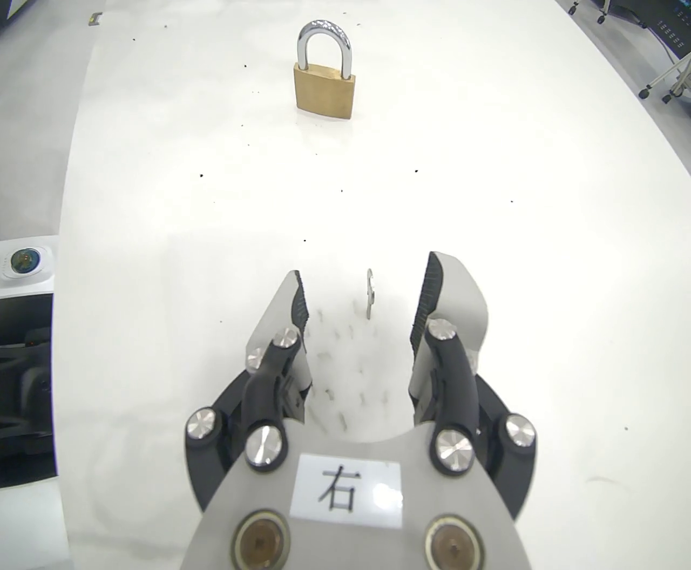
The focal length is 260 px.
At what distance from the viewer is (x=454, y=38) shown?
26.3 cm

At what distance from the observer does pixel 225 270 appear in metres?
0.158

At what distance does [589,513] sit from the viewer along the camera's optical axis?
0.132 m

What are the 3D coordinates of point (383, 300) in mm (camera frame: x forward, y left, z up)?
(161, -24, -19)

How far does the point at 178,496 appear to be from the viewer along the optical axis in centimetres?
11.7

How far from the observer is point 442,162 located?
204 mm

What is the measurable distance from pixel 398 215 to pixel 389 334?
0.084 meters

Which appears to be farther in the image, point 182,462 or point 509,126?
point 509,126

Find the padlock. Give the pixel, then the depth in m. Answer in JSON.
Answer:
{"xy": [324, 92], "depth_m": 0.192}

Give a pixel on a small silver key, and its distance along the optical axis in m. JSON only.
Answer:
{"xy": [370, 294], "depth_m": 0.159}

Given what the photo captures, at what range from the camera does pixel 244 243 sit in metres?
0.166

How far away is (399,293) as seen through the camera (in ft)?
0.538

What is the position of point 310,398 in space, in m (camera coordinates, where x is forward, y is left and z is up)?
(0.138, 0.018, -0.070)

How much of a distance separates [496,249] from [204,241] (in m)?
0.200

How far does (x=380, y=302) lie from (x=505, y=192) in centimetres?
13.8

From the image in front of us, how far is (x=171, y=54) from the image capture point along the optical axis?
0.221 meters

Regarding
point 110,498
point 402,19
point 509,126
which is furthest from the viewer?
point 402,19

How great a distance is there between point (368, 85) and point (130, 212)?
0.708 feet

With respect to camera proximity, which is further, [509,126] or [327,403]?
[509,126]
